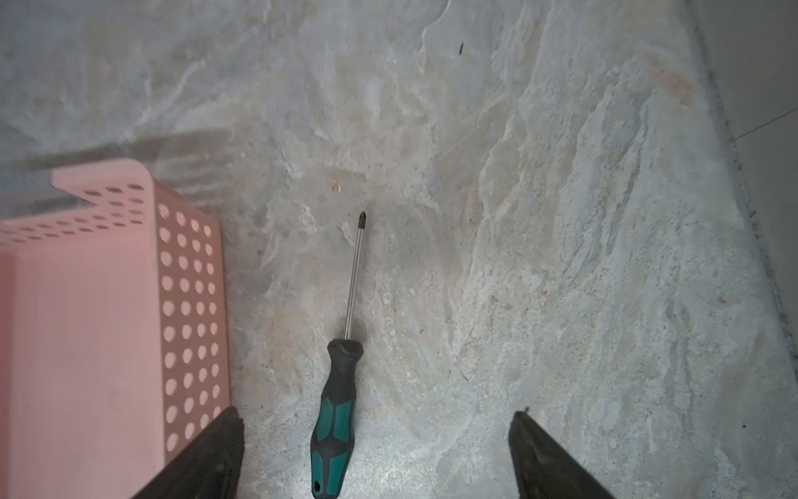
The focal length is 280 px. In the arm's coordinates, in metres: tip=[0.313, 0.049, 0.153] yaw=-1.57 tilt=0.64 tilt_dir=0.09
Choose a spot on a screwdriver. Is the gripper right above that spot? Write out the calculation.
Screwdriver: pixel (337, 414)
Where the gripper would land: (397, 354)
Gap right in the picture ~ -0.043 m
Gap up in the picture ~ -0.036 m
Picture right, in the arm's axes = (cos(yaw), sin(yaw)) = (cos(-1.57), sin(-1.57)) = (0.001, -1.000)
Picture up, in the arm's axes = (-sin(yaw), cos(yaw)) = (1.000, 0.001)
Move = gap right * picture right + gap up * picture up = -0.043 * (0.001, -1.000) + (-0.036) * (1.000, 0.001) = (-0.036, 0.043) m
Goal = tip + move = (0.313, 0.049) + (-0.036, 0.043) = (0.277, 0.092) m
Distance to move = sqrt((-0.036)**2 + 0.043**2) = 0.056 m
Lined up (within 0.02 m)? 0.056 >= 0.02, so no
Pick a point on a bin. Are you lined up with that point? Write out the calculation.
Bin: pixel (86, 324)
Where the gripper would land: (397, 354)
Gap right in the picture ~ -0.272 m
Gap up in the picture ~ 0.024 m
Picture right, in the arm's axes = (cos(yaw), sin(yaw)) = (cos(-1.57), sin(-1.57)) = (0.001, -1.000)
Picture up, in the arm's axes = (-sin(yaw), cos(yaw)) = (1.000, 0.001)
Move = gap right * picture right + gap up * picture up = -0.272 * (0.001, -1.000) + 0.024 * (1.000, 0.001) = (0.024, 0.272) m
Goal = tip + move = (0.313, 0.049) + (0.024, 0.272) = (0.337, 0.321) m
Distance to move = sqrt(0.024**2 + 0.272**2) = 0.273 m
Lined up (within 0.02 m)? 0.273 >= 0.02, so no
